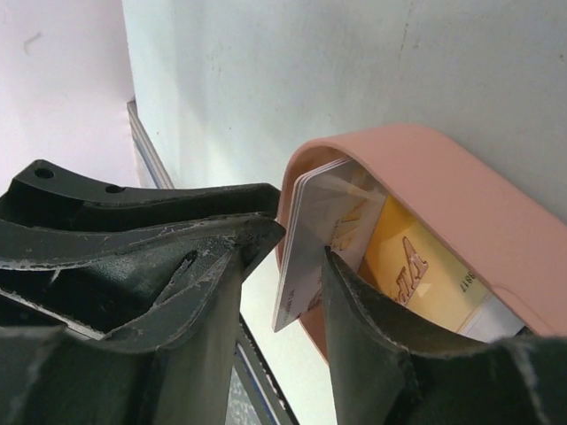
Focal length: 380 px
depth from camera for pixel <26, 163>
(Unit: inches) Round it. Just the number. 25
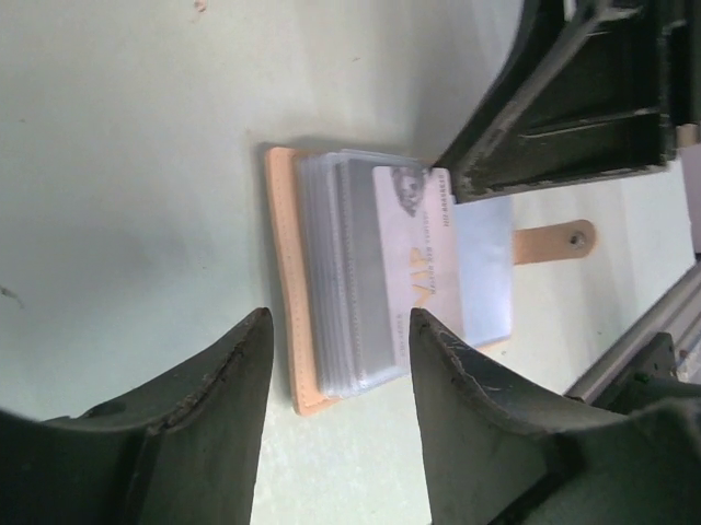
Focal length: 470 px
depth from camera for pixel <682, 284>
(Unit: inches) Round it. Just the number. 20
